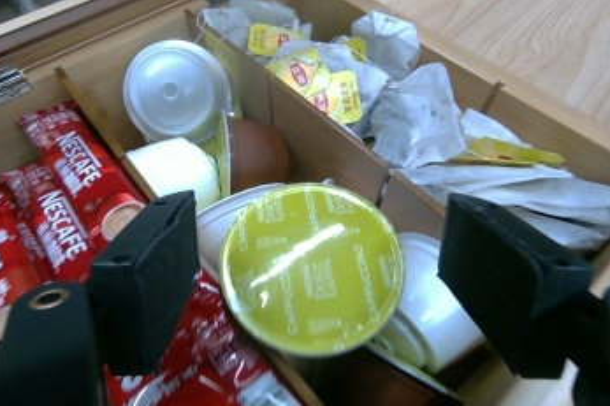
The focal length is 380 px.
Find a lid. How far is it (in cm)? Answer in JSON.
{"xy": [312, 269], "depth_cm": 10.6}
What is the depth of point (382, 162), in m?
0.139
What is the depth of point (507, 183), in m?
0.128
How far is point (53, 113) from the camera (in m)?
0.173
